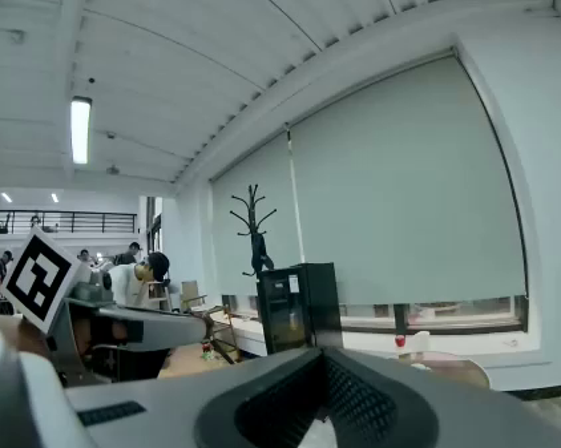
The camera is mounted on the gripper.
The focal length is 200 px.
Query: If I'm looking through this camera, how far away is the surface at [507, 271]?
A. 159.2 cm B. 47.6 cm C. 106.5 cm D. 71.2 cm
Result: D. 71.2 cm
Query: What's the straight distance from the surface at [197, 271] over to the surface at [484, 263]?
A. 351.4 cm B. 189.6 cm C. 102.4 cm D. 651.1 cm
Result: A. 351.4 cm
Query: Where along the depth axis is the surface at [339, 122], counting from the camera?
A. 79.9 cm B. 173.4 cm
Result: B. 173.4 cm
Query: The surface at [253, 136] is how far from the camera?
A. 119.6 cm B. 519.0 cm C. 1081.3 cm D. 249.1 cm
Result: D. 249.1 cm
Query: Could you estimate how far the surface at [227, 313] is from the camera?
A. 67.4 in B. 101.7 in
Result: B. 101.7 in
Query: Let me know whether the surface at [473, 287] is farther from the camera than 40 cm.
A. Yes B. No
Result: A. Yes
